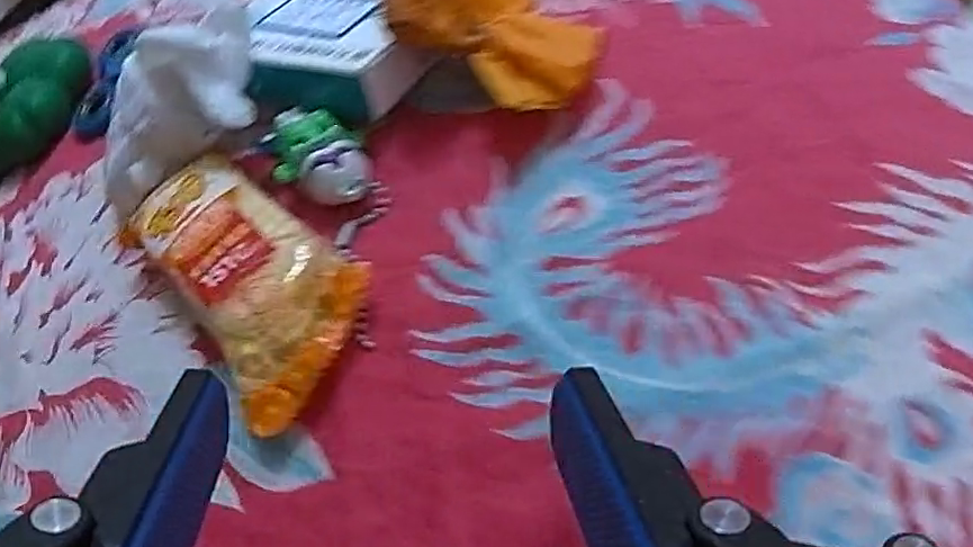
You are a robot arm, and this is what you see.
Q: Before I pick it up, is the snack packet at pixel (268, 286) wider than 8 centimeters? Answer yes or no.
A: No
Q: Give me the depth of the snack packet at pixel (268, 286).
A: Approximately 17.9 centimeters.
